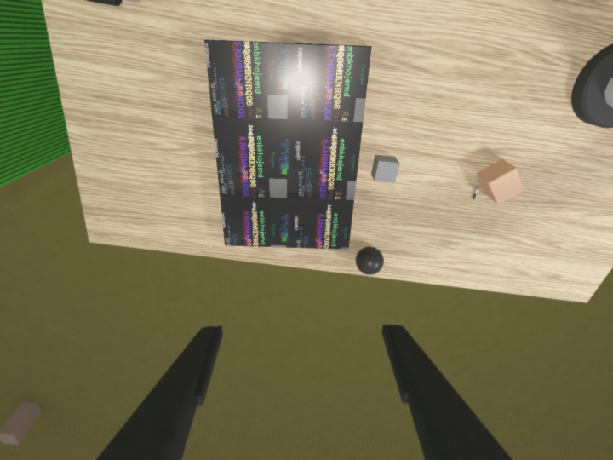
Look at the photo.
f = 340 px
From where the picture was taken, the box at pixel [287, 140] is about 39.6 centimeters away.
Comparing the point at [341, 97] and the point at [124, 198], the more distant object is the point at [124, 198].
Ranking the point at [55, 344] and the ball at pixel [369, 260] by depth, the farther comes out as the point at [55, 344].
The point at [11, 321] is farther from the camera than the cube at pixel [385, 169] by 134.0 centimeters.
Given the point at [510, 354] and the point at [482, 190], the farther one from the lens is the point at [510, 354].
The point at [162, 372] sits 194.0 centimeters from the camera.
